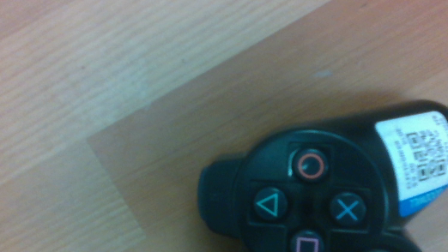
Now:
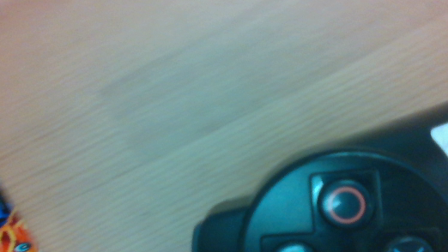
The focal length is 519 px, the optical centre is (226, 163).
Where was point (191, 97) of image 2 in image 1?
out of view
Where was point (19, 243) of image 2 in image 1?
out of view
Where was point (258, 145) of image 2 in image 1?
[34, 75]
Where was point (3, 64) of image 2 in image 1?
out of view
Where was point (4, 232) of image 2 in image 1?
out of view
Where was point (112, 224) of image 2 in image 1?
out of view
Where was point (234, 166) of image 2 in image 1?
[5, 106]
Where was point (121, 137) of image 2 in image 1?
out of view
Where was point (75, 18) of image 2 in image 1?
out of view
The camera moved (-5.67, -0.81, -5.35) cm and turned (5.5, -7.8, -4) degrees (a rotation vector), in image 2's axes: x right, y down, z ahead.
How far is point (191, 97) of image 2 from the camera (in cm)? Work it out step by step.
Same point in image 1: out of view, so can't triangulate
Depth ≈ 25.4 cm
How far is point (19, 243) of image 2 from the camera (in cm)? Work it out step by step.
Same point in image 1: out of view, so can't triangulate
Depth ≈ 70.3 cm
